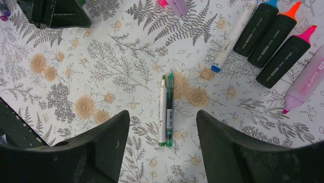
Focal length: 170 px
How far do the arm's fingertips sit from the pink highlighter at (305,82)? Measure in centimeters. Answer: 19.9 centimeters
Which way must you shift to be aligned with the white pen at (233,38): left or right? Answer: right
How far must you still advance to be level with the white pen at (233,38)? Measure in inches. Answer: 5.2 inches
